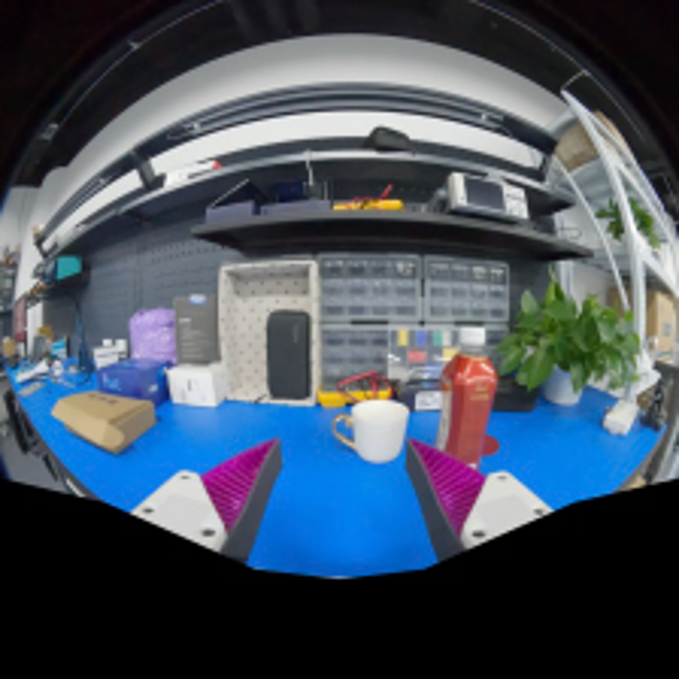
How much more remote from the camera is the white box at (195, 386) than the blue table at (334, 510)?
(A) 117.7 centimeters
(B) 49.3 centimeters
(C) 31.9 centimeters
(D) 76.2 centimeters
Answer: (C)
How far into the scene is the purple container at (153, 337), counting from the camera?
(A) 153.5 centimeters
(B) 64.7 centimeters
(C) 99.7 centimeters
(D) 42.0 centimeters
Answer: (B)
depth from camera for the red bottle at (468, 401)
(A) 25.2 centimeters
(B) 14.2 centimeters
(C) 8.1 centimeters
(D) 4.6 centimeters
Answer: (A)
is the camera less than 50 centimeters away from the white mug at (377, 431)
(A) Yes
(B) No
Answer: (A)
